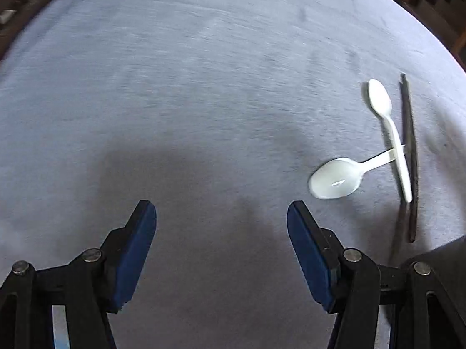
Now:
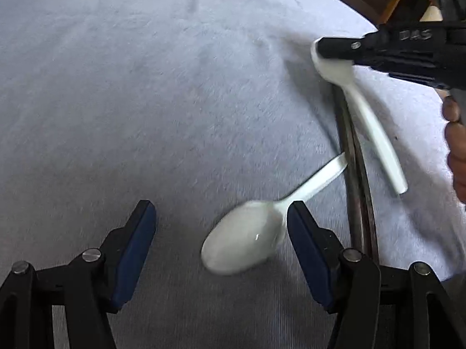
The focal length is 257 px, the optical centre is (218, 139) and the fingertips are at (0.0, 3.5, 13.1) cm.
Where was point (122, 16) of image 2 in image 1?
[248, 15]
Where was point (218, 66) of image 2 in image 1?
[323, 68]
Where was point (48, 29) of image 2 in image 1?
[187, 16]
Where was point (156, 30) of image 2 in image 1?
[277, 31]
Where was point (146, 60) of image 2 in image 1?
[274, 55]
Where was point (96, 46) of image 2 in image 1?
[233, 37]
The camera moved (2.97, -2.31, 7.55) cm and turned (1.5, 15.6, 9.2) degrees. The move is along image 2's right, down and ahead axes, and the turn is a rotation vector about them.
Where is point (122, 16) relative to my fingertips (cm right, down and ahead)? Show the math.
Match in image 1: (248, 15)
Lens distortion: too large to triangulate
Depth by eye ≈ 22.7 cm
Right of the camera ≈ -9.9 cm
Down from the camera ≈ -12.6 cm
From the fingertips = (right, down, depth) - fingertips = (-9.9, -12.6, 22.7) - (0.0, 3.5, 13.1) = (-9.9, -16.1, 9.6) cm
Would the fingertips close on that exact spot? no
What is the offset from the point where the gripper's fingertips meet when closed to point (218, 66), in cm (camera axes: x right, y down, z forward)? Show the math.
Match in image 1: (323, 68)
Lens distortion: too large to triangulate
Depth by eye ≈ 20.8 cm
Right of the camera ≈ -0.1 cm
Down from the camera ≈ -6.1 cm
From the fingertips = (right, down, depth) - fingertips = (-0.1, -6.1, 20.8) - (0.0, 3.5, 13.1) = (-0.1, -9.6, 7.7) cm
Would the fingertips close on that exact spot? no
